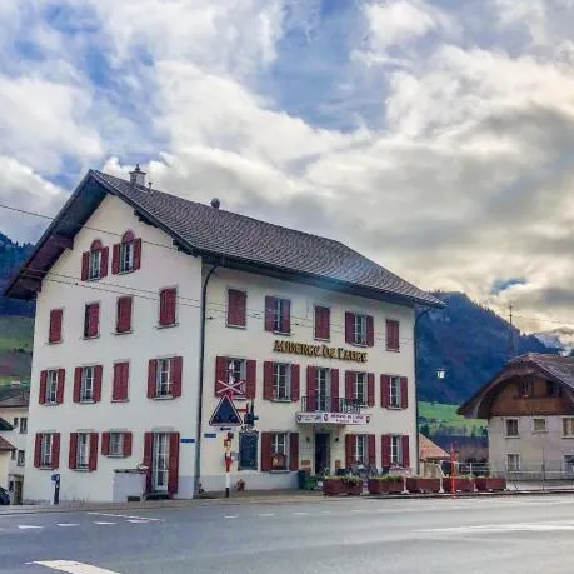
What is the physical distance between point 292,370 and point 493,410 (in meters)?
27.7

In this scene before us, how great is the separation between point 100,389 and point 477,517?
73.6 feet

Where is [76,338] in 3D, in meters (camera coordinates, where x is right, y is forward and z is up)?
(-9.56, 38.69, -2.34)

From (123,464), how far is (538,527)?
22.9 m

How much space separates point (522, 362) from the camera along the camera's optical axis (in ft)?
186

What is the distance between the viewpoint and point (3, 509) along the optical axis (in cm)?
2171

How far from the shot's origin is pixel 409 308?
43033mm

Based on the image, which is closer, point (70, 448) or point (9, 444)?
point (70, 448)

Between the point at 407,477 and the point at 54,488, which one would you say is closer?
the point at 407,477

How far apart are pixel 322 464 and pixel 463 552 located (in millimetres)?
26151

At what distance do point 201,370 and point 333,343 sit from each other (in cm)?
805

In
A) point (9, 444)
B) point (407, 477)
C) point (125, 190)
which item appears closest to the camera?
point (407, 477)

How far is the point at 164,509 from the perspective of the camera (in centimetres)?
2219

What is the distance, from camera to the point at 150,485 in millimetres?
32883

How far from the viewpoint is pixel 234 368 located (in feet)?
111

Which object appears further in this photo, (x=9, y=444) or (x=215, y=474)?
(x=9, y=444)

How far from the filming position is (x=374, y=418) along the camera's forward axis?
39622 millimetres

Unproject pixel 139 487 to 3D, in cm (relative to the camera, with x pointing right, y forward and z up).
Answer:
(-538, 3091, -730)

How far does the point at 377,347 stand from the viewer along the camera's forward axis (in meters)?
40.5

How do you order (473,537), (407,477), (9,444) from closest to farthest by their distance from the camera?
(473,537), (407,477), (9,444)

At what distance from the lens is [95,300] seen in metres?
38.1

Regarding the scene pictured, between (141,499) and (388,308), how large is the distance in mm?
16300

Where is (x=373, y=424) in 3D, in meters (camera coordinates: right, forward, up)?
(4.01, 39.46, -6.39)
